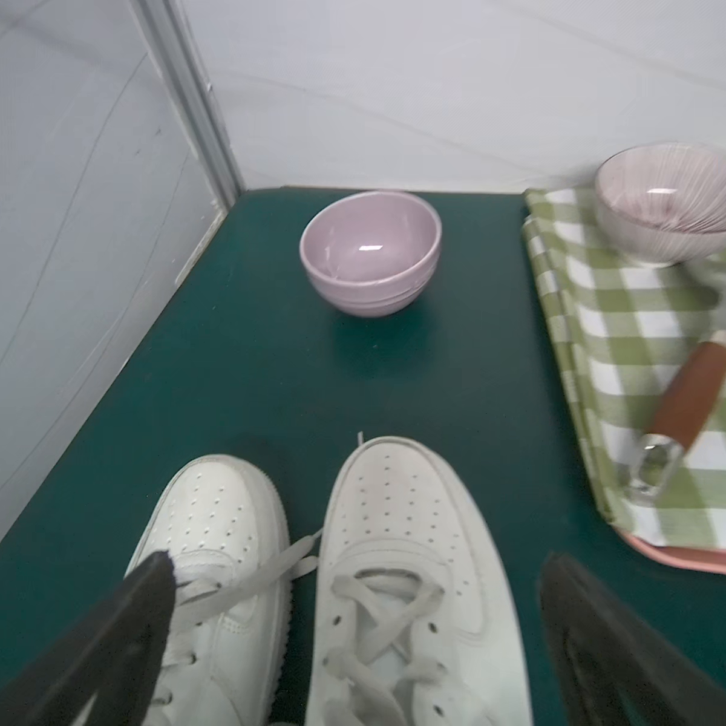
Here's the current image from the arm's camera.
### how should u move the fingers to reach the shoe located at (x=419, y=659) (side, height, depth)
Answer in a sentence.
To touch the shoe located at (x=419, y=659), the robot must shift its gripper 0.021 meters to the right, 0.070 meters down and 0.023 meters forward.

